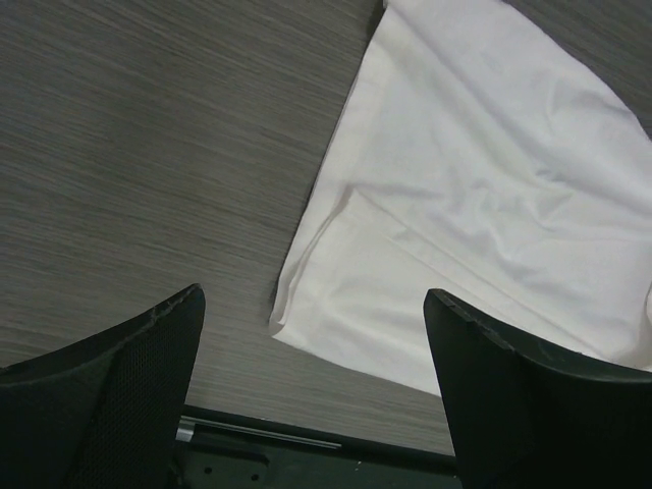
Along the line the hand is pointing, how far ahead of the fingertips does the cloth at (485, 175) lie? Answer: 194mm.
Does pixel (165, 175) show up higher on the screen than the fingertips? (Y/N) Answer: Y.
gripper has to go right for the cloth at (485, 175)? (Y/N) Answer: Y
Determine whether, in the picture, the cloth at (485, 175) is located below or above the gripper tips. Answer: Above.
